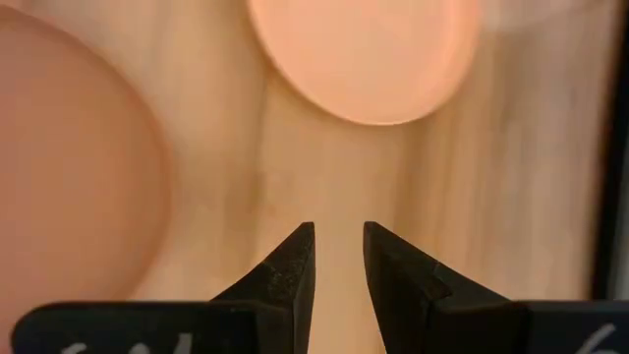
Query: Which one is closer to the lens, the spot at (35, 119) or the spot at (486, 178), in this image? Answer in a sentence.
Result: Depth-wise, of the spot at (35, 119) and the spot at (486, 178), the nearer is the spot at (35, 119).
Query: Which one is closer to the lens, the cream plate at (364, 59) or the terracotta plate at (68, 168), in this image? Answer in a sentence.
Result: Depth-wise, of the cream plate at (364, 59) and the terracotta plate at (68, 168), the nearer is the terracotta plate.
Query: Which one is closer to the lens, the spot at (407, 216) or the spot at (201, 299), in this image? Answer in a sentence.
Result: Depth-wise, of the spot at (407, 216) and the spot at (201, 299), the nearer is the spot at (201, 299).
